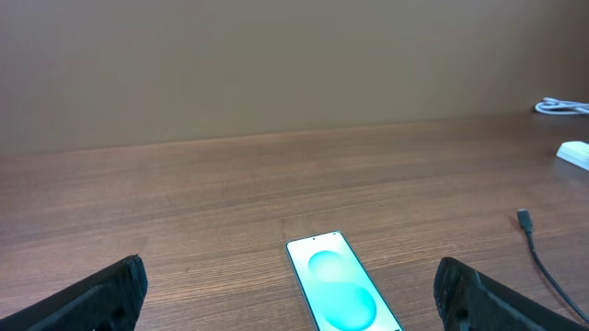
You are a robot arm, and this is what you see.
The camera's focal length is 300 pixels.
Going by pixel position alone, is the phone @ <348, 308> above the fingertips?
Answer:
no
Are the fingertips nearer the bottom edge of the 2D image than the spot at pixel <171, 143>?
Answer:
yes
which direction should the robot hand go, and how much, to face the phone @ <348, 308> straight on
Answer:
4.9 centimetres to the right; 16.1 centimetres down
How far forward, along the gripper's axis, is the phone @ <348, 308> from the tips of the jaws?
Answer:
11.4 centimetres
